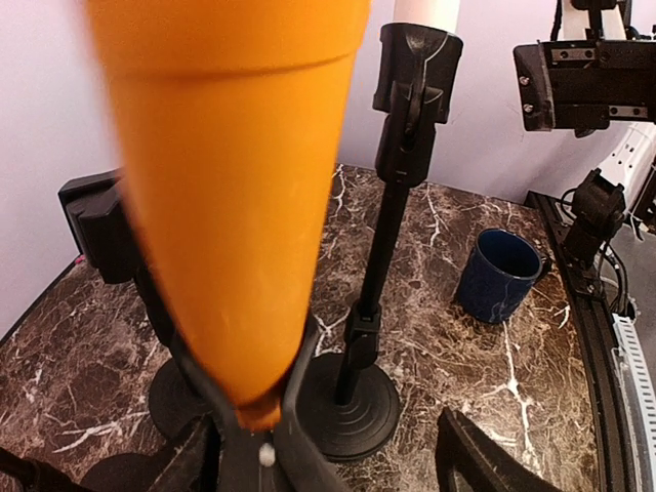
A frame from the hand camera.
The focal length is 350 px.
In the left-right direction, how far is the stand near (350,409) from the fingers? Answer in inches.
Right by 0.9 inches.

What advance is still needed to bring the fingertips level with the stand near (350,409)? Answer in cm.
14.4 centimetres.

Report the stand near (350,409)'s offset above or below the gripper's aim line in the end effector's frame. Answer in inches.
Down by 6.4 inches.

